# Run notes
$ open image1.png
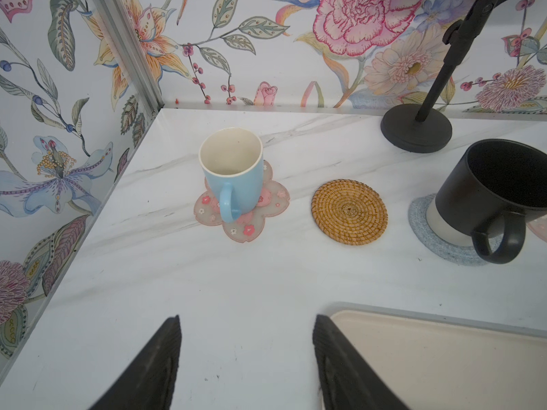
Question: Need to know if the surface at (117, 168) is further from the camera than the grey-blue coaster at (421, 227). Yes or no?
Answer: Yes

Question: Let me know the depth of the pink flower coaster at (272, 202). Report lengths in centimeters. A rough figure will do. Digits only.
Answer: 37

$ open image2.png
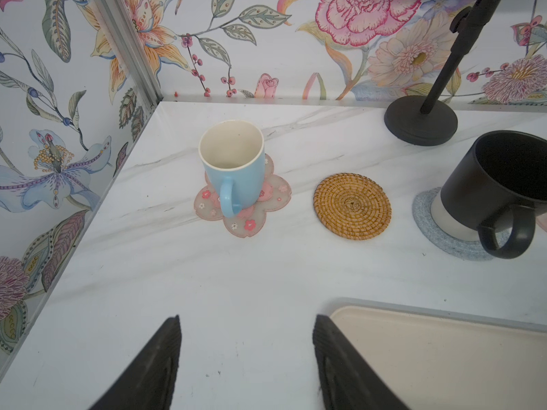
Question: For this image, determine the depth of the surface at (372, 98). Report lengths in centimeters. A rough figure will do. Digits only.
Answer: 51

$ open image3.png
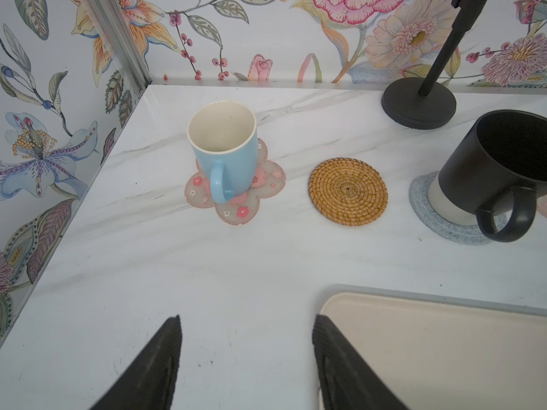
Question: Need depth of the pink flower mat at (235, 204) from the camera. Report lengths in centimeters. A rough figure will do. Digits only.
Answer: 33

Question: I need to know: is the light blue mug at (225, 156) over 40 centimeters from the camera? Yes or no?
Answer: No

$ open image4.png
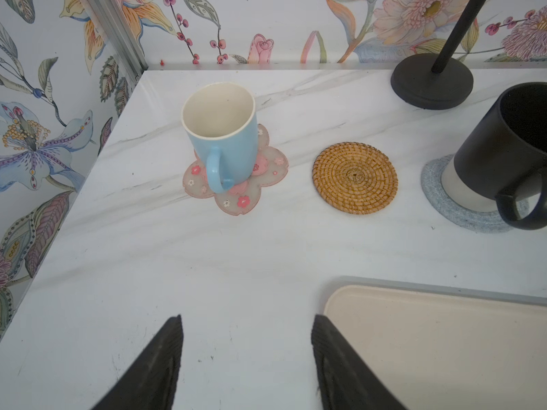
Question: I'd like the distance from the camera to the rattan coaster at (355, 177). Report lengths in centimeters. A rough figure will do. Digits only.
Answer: 32

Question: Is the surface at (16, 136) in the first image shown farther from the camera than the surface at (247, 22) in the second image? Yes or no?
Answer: No

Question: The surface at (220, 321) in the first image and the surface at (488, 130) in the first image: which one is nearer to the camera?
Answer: surface at (220, 321) in the first image

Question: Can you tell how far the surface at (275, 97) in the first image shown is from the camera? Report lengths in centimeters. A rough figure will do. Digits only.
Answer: 52

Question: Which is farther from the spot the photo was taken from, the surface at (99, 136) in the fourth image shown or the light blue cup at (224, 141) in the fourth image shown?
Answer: surface at (99, 136) in the fourth image shown

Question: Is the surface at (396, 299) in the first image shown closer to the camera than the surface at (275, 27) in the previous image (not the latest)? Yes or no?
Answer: Yes

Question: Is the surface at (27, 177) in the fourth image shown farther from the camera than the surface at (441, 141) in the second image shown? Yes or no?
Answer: No

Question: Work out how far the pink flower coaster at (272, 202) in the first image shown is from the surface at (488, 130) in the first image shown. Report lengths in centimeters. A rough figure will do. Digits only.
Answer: 41

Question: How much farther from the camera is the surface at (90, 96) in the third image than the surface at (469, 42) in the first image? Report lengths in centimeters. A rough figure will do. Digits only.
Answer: 5

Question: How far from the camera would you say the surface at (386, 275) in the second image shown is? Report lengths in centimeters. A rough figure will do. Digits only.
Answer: 31

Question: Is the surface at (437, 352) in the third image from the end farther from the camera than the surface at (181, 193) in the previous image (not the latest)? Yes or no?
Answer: No

